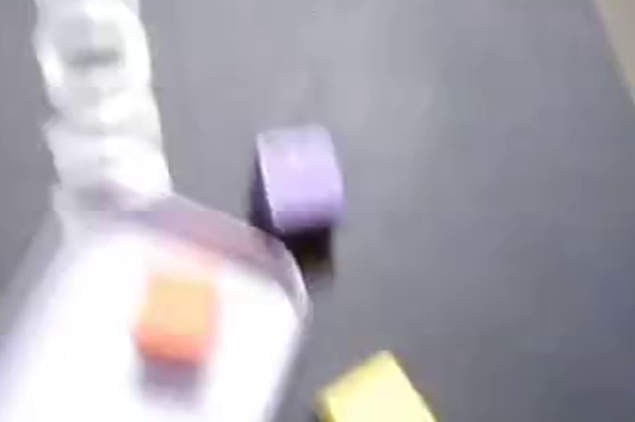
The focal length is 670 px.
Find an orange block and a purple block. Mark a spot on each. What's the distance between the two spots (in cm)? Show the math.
Orange block: pixel (182, 302), depth ≈ 20.9 cm
Purple block: pixel (299, 167), depth ≈ 22.8 cm
Gap in the image plane ≈ 5.9 cm
Depth gap = 22.8 - 20.9 = 1.9 cm
Distance = √(gap in the image plane² + depth gap²) = √(5.9² + 1.9²) = 6.2 cm
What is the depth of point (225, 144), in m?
0.23
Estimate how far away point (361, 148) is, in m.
0.24
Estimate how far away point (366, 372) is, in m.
0.21
